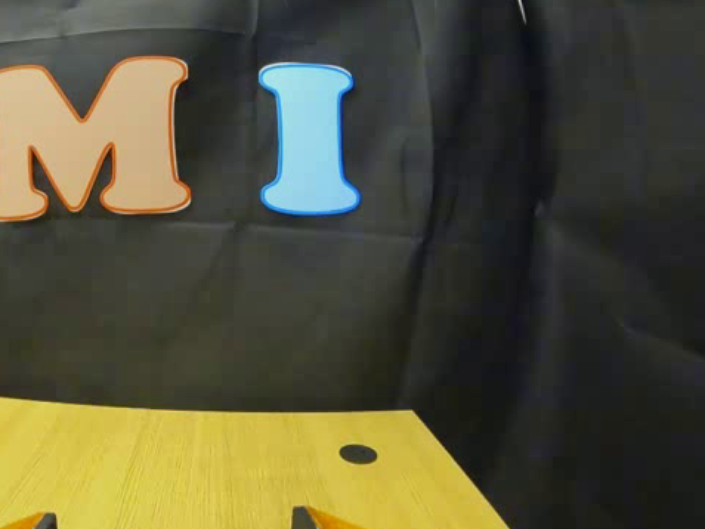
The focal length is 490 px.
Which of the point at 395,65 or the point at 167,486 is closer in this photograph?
the point at 167,486

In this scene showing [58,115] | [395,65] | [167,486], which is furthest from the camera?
[395,65]

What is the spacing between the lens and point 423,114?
0.802 metres

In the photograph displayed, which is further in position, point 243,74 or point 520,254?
point 520,254

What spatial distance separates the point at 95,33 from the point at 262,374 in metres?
0.708

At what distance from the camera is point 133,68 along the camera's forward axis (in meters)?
0.671

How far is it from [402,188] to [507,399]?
19.03 inches

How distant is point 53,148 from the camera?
0.644 metres

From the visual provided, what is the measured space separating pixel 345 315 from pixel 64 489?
51.5 centimetres

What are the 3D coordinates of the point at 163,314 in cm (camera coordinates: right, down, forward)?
(-29.0, 8.4, 71.0)

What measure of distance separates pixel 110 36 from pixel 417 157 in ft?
1.783

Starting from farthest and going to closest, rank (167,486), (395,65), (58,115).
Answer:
(395,65), (58,115), (167,486)

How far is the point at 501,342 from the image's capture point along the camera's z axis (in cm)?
89.1

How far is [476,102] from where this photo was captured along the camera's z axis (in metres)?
0.829

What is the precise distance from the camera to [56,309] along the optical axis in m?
0.660

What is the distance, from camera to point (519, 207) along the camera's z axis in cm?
86.8

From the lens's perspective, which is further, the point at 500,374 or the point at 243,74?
the point at 500,374

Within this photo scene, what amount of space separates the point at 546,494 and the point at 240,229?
2.533 ft

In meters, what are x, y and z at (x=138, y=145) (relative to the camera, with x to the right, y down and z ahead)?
(-0.308, -0.219, 0.682)

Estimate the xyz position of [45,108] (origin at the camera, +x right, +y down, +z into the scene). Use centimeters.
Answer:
(-45.0, -31.0, 63.6)

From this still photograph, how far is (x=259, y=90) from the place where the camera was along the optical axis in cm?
72.8

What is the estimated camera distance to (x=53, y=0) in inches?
24.98

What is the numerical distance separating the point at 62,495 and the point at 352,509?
0.334 meters
